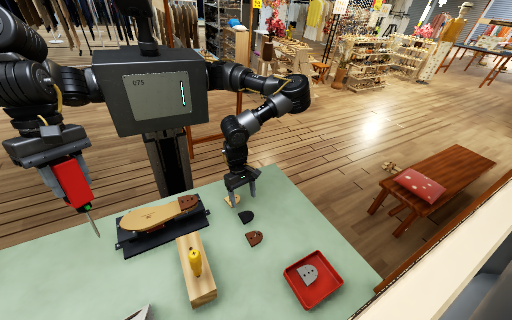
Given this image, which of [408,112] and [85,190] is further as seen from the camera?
[408,112]

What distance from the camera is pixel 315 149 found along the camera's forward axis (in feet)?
8.915

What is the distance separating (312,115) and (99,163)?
2968 mm

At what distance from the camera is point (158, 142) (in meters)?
1.089

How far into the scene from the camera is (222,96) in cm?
373.9

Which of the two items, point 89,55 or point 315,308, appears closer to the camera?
point 315,308

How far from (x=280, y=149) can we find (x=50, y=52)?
587.4cm

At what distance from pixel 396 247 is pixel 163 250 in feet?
6.026

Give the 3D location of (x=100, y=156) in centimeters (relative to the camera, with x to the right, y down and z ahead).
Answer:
(-166.9, -3.8, 225.3)

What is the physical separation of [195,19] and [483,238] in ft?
17.658

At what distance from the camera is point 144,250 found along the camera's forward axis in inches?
26.92

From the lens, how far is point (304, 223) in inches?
32.75

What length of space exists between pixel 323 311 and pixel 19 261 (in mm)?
921

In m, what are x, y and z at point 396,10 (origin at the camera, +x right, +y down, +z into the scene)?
(5.816, -6.188, 8.690)

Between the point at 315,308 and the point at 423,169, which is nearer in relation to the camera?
the point at 315,308

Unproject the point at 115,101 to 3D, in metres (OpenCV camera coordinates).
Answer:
(-0.480, -0.200, 0.717)

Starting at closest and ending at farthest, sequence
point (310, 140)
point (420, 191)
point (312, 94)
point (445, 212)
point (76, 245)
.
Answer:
point (76, 245) → point (420, 191) → point (445, 212) → point (310, 140) → point (312, 94)

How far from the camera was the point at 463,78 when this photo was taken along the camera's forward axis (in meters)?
6.315

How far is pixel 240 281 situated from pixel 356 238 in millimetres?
1451

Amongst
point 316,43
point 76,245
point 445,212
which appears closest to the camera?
point 76,245

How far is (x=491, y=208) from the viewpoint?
115 mm

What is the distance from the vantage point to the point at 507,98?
16.923 feet

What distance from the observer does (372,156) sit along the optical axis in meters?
2.710
